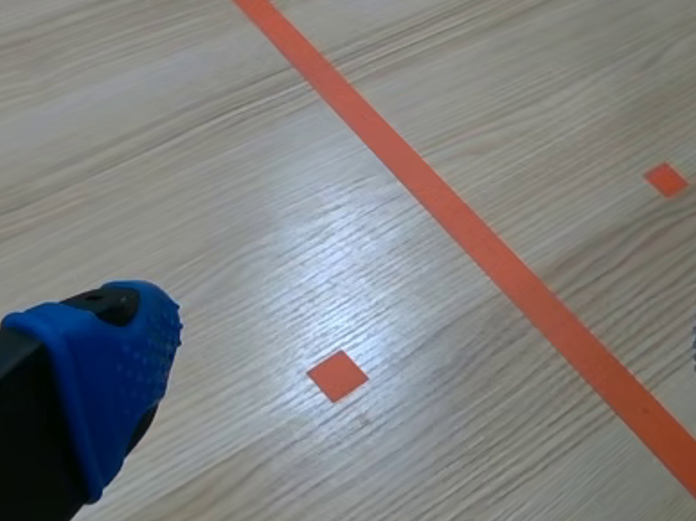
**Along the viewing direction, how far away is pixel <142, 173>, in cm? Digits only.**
38.6

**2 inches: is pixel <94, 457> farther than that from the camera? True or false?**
true

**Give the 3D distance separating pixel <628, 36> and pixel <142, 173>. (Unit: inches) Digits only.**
12.4

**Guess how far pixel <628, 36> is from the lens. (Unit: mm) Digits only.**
453

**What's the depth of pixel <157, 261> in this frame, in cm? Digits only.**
35.4

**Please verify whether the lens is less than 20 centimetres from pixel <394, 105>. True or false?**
false

